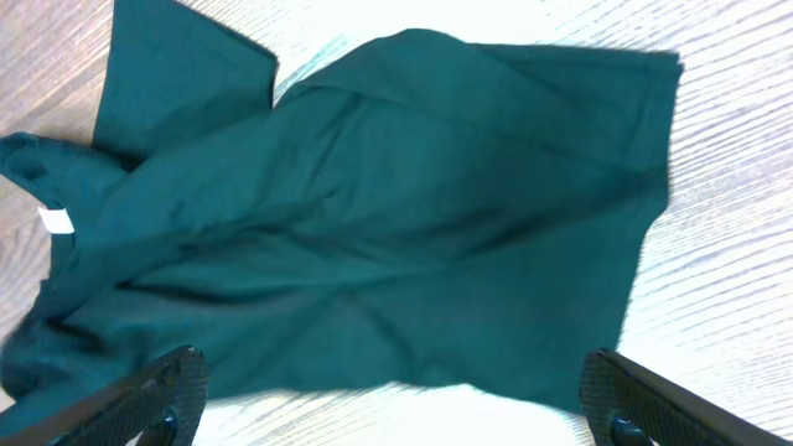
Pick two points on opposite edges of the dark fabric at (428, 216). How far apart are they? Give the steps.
True size ≈ 52.8 cm
Endpoints: (71, 216), (656, 216)
Apparent size = 656 − 71 = 585 px
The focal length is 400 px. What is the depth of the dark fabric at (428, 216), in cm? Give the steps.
Depth = focal length × true size / apparent size = 400 × 52.8 / 585 = 36.1 cm
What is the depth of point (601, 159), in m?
0.31
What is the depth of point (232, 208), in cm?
37.2
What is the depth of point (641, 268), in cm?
32.9
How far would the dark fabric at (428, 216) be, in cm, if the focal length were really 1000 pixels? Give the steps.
Depth = focal length × true size / apparent size = 1000 × 52.8 / 585 = 90.3 cm
